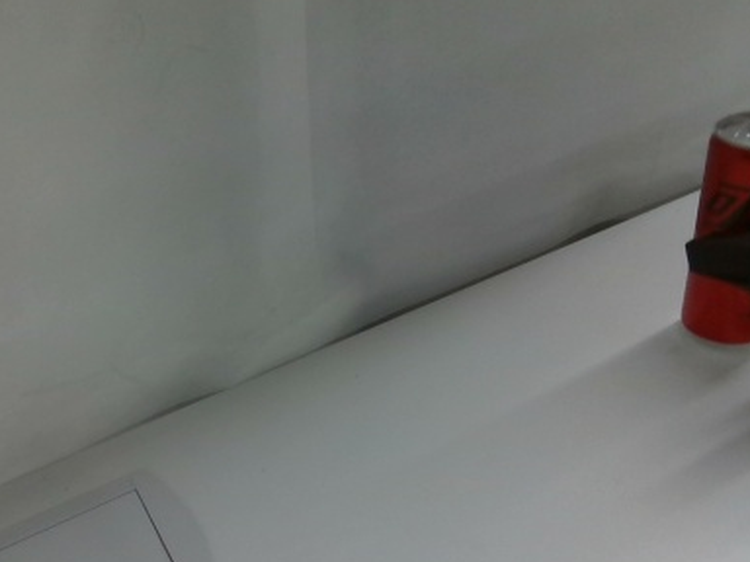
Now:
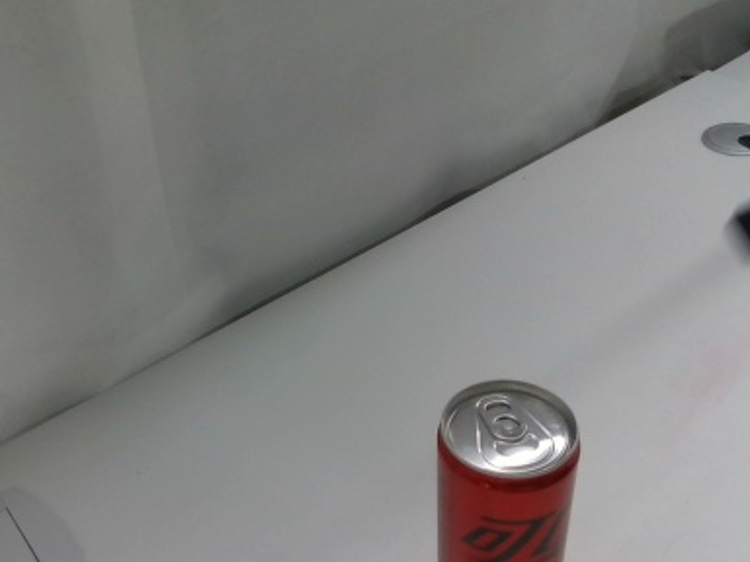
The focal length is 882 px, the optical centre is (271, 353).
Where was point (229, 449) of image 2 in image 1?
[356, 456]
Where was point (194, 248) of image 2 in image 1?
[336, 254]
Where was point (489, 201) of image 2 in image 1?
[642, 230]
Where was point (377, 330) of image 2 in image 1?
[516, 352]
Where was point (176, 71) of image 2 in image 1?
[341, 79]
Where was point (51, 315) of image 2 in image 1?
[194, 307]
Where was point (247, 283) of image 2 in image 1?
[382, 293]
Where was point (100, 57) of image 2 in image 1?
[271, 61]
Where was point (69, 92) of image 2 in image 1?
[237, 94]
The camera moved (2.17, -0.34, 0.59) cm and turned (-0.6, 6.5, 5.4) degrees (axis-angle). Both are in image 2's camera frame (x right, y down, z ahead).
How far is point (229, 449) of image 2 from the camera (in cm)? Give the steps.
Match in image 1: (356, 456)
Lens distortion: small
Corrected for the turn = (356, 456) rotated by (0.6, -6.5, -5.4) degrees = (265, 442)
Parallax in x = 265 - 229 = 36 px
Pixels from centre = 265 - 271 = -6 px
Depth = (focal length × move right - pixels from centre × move ahead) / parallax = (882 × 2.17 - (-6) × 0.59) / 36 = (1913.94 - (-3.54)) / 36 = 1917.48 / 36 = 53.3 cm
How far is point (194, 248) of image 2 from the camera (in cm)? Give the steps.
Match in image 1: (336, 254)
Lens distortion: small
Corrected for the turn = (336, 254) rotated by (0.6, -6.5, -5.4) degrees = (226, 244)
Parallax in x = 226 - 194 = 32 px
Pixels from centre = 226 - 271 = -45 px
Depth = (focal length × move right - pixels from centre × move ahead) / parallax = (882 × 2.17 - (-45) × 0.59) / 32 = (1913.94 - (-26.55)) / 32 = 1940.49 / 32 = 60.6 cm
